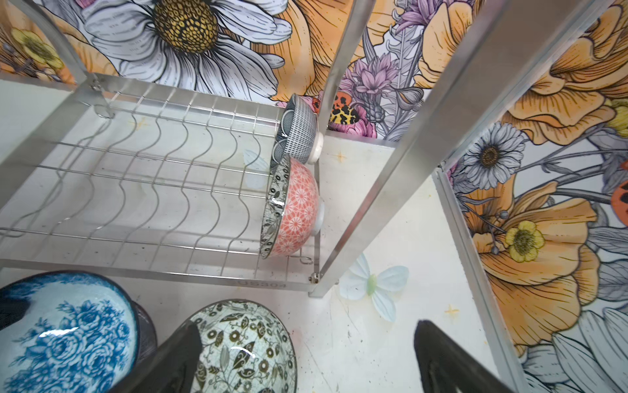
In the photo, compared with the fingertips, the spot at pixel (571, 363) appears lower.
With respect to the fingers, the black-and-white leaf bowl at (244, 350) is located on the left.
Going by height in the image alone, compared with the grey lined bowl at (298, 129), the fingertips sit lower.
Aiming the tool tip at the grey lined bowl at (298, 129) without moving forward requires 1 cm left and 4 cm up.
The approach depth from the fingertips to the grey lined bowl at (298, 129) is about 23 cm.
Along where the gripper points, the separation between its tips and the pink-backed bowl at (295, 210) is 13 cm.
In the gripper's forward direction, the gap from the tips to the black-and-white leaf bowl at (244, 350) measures 8 cm.
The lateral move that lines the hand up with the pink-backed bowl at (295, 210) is 1 cm left.
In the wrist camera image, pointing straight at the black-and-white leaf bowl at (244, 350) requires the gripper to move down.
